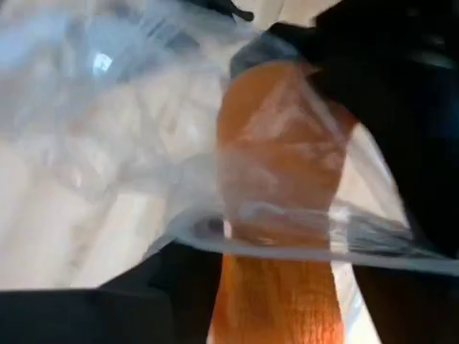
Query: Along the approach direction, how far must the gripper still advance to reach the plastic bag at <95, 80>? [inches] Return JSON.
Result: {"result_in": 12.9}
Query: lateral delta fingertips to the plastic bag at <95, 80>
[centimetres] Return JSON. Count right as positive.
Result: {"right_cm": -22.8}
